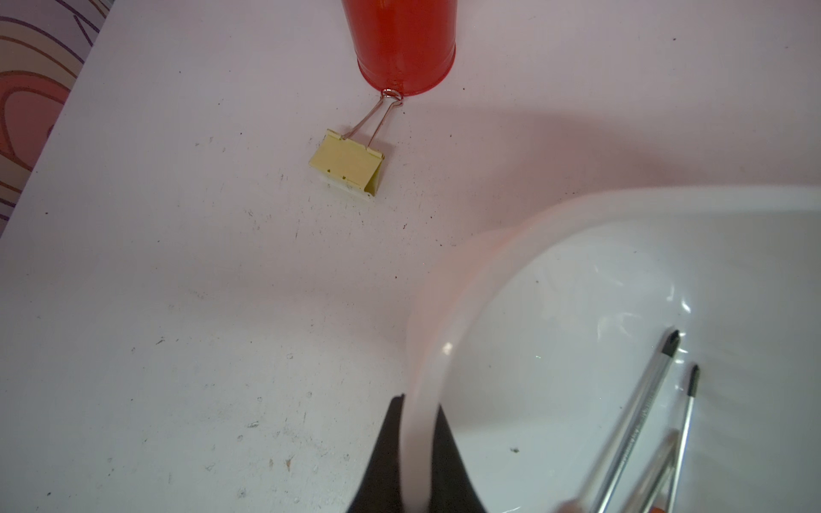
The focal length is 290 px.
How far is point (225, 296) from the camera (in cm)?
22.4
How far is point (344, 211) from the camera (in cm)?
23.4
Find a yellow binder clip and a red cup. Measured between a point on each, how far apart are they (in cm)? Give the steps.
Yellow binder clip: pixel (349, 161), depth ≈ 21.8 cm
Red cup: pixel (403, 33), depth ≈ 21.0 cm
Offset across the image ≈ 9.5 cm
Depth offset = 21.8 - 21.0 = 0.8 cm
Total distance = √(offset across the image² + depth offset²) = √(9.5² + 0.8²) = 9.5 cm
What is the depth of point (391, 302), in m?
0.21
